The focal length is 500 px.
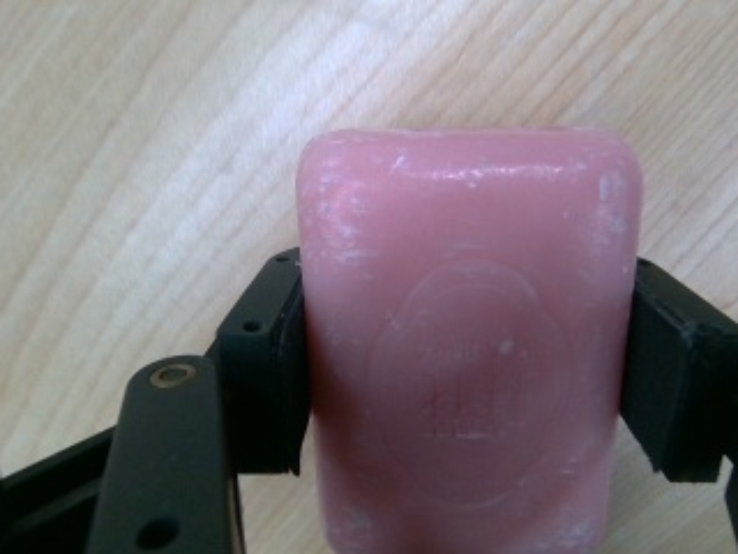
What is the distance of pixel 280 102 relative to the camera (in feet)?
0.36

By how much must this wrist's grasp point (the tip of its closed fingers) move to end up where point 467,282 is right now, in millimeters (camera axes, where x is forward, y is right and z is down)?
(-45, -5, -6)

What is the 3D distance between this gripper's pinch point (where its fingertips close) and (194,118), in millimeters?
71

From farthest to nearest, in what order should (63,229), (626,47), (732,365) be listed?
(63,229) → (626,47) → (732,365)

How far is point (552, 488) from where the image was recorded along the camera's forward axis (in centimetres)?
7.3

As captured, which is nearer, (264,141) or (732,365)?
(732,365)

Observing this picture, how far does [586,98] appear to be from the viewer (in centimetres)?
10.5

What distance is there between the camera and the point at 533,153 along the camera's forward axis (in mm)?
65

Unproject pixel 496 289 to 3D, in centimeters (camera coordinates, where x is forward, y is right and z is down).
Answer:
(6.6, 1.7, 0.2)

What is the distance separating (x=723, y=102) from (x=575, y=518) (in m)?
0.09

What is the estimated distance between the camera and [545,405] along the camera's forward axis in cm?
7.0

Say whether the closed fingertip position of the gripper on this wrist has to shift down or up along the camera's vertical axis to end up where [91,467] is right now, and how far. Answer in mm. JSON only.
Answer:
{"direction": "down", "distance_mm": 18}

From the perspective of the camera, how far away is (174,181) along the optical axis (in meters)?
0.12

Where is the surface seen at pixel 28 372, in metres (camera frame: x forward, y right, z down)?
(0.133, -0.086, 0.024)

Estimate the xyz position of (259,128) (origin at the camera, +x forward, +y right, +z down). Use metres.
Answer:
(0.113, -0.024, -0.033)

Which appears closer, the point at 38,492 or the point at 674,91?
the point at 38,492

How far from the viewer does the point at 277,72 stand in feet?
0.36

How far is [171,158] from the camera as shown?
0.12m

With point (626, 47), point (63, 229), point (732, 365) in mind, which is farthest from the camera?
point (63, 229)

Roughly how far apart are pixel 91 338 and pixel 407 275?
0.10 m

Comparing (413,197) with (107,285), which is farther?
(107,285)

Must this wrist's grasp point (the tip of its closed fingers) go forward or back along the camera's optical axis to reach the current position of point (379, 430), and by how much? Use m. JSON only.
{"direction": "back", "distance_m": 0.038}

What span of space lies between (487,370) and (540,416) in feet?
0.04

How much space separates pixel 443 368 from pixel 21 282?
0.366ft

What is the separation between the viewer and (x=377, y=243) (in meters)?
0.07

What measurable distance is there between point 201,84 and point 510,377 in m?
0.09
